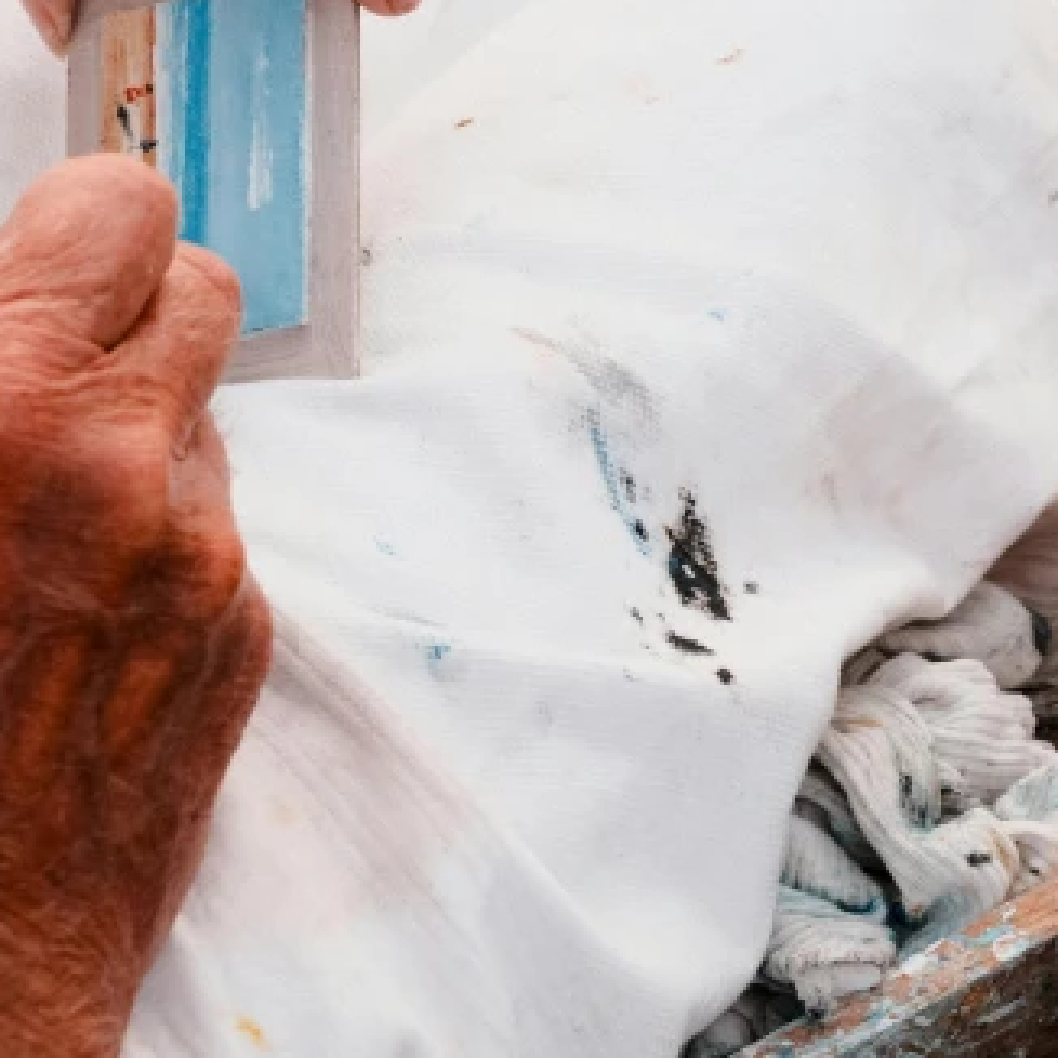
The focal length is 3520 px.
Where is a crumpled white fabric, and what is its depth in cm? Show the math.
Pixel: (923, 809)
Edges: (725, 1056), (1046, 624)
Apparent size = √((1046 - 725)² + (1056 - 624)²) = 538 px
True size ≈ 12.9 cm
Depth = focal length × true size / apparent size = 3520 × 12.9 / 538 = 84.4 cm
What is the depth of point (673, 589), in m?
0.848
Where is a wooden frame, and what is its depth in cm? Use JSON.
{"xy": [322, 121], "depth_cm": 89.6}
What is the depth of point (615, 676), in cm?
81.6
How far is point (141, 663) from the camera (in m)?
0.736
